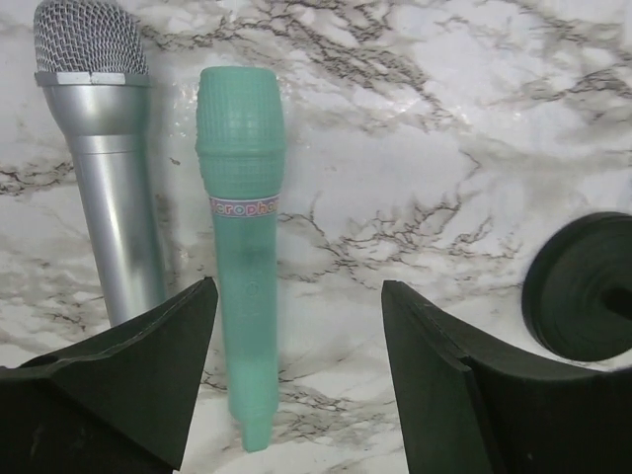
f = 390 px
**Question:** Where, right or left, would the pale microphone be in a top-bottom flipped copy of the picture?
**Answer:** left

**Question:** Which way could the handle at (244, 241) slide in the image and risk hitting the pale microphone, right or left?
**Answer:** left

